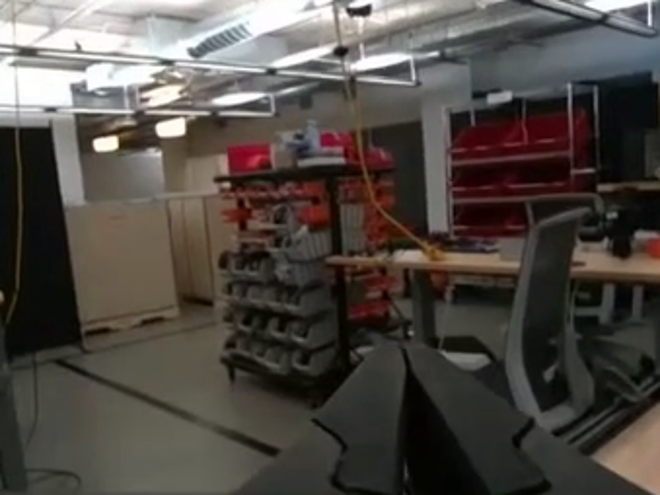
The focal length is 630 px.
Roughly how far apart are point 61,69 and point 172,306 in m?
2.126

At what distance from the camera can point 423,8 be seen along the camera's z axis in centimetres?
506.2

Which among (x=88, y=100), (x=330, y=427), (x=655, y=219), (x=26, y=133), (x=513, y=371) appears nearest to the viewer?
(x=330, y=427)

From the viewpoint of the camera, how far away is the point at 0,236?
416.7 cm

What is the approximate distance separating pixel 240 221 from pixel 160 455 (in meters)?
1.435

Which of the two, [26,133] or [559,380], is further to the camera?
[26,133]

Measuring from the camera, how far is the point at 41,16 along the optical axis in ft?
16.527

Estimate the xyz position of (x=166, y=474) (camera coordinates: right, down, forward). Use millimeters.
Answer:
(-652, 910, 2515)

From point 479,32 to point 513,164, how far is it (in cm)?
131.0

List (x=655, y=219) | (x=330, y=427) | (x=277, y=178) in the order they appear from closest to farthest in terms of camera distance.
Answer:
(x=330, y=427) → (x=277, y=178) → (x=655, y=219)

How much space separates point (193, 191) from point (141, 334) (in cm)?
136.2

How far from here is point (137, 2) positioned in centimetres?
508.7

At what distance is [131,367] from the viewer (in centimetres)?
406.5

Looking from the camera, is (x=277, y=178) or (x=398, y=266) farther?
(x=277, y=178)

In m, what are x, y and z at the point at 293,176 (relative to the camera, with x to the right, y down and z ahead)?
(-0.182, -0.355, 3.212)

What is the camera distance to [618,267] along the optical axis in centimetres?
206.4

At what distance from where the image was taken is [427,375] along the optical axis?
89 mm

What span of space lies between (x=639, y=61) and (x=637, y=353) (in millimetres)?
2707

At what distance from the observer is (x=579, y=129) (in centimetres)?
414.7

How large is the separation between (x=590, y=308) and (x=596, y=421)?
2673 millimetres

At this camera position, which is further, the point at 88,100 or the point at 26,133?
the point at 88,100

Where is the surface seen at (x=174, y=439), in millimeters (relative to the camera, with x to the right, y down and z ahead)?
(-705, 875, 2864)

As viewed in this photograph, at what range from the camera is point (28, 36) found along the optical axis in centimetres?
506.8
